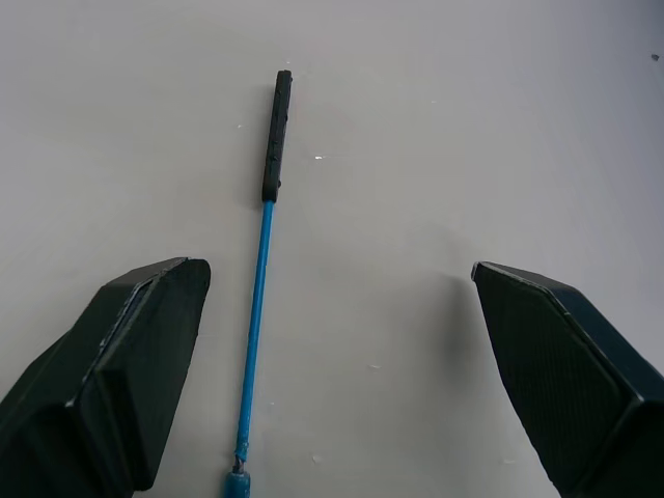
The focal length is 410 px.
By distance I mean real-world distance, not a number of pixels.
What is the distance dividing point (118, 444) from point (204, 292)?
0.04 meters

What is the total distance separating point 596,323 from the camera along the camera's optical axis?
0.213 ft

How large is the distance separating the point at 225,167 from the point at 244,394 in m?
0.06

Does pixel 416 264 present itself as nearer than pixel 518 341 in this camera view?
No

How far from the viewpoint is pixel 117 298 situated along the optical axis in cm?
6.7

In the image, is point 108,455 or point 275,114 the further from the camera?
point 275,114

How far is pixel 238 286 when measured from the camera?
0.342 feet

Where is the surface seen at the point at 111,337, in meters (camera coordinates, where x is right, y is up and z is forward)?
(-0.033, -0.013, 0.060)

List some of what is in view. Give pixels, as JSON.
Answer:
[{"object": "net", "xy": [258, 310]}]

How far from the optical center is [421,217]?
0.12 metres

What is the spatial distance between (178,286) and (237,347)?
25 mm

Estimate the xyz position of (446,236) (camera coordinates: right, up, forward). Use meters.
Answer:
(0.033, 0.004, 0.117)

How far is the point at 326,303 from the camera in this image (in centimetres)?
10.6

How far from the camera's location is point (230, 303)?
0.10 metres

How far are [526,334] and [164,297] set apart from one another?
6.8 centimetres

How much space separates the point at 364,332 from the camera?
105 millimetres

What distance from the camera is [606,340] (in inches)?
2.43

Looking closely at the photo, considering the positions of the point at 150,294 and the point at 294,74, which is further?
the point at 294,74
